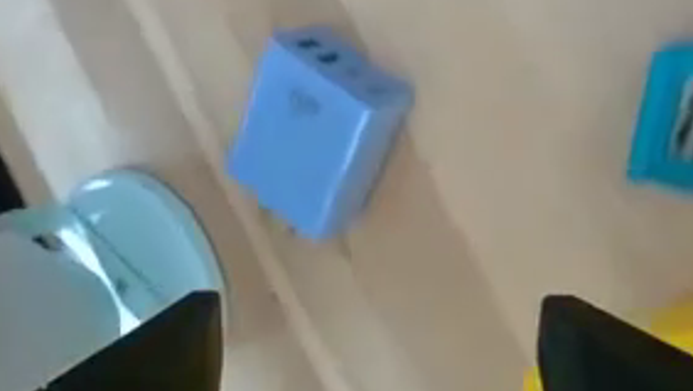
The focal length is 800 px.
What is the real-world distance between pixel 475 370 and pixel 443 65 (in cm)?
10.7

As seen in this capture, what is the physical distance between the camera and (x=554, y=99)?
0.24 metres

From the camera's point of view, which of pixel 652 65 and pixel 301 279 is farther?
pixel 301 279

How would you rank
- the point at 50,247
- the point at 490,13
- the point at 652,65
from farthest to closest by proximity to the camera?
the point at 50,247, the point at 490,13, the point at 652,65

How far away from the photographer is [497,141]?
0.825 ft

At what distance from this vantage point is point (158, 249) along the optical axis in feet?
1.13

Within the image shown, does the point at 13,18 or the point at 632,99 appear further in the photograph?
the point at 13,18

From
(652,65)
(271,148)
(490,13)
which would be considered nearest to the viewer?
(652,65)

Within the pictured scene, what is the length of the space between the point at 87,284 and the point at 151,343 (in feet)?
0.75

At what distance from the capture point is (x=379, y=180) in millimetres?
281

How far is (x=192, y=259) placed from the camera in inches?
13.18

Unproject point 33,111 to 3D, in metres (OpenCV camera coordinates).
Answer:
(-0.158, -0.042, 0.392)

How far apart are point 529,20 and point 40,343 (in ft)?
0.59

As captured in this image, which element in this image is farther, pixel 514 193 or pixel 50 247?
pixel 50 247

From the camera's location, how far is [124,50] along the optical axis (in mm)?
339

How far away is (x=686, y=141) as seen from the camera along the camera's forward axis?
20.6 centimetres

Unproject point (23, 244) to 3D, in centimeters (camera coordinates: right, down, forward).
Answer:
(-11.5, 1.8, 27.8)

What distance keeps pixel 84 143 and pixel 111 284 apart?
8.0cm

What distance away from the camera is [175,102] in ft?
1.08

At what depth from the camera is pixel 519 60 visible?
24.0 cm

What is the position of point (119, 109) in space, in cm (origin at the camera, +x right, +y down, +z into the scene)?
(-10.2, -3.9, 35.3)

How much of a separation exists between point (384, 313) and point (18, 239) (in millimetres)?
136

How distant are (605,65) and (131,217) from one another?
21.4cm
